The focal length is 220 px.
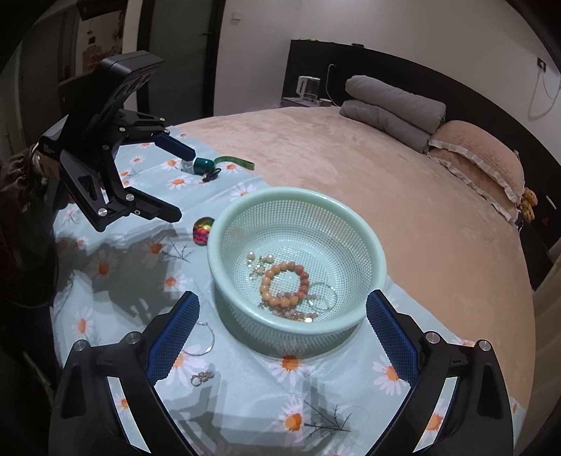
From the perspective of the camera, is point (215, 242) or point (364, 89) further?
point (364, 89)

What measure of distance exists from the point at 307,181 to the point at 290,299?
0.294 m

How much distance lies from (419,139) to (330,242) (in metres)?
1.086

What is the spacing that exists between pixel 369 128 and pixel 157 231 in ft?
3.881

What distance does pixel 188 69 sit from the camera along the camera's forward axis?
126.2 cm

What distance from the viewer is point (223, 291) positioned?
186mm

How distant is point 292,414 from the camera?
168 millimetres

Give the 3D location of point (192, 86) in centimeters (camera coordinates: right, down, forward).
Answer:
(-73.0, -123.3, 139.7)

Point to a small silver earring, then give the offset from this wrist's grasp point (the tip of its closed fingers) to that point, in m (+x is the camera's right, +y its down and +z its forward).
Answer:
[202,378], offset (-0.084, 0.119, 0.054)

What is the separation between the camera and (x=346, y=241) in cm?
30.9

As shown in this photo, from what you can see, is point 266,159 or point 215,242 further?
point 266,159

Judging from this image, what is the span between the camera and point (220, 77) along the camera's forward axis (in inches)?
58.79

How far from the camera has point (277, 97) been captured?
79.85 inches

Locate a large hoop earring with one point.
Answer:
(207,339)

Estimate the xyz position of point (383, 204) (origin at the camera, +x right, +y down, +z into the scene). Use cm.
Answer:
(24.6, -6.8, 46.6)

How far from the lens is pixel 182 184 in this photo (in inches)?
16.36

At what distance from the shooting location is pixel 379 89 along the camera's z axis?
0.971 m

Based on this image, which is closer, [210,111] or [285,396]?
[285,396]

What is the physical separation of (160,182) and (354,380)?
19.55 inches
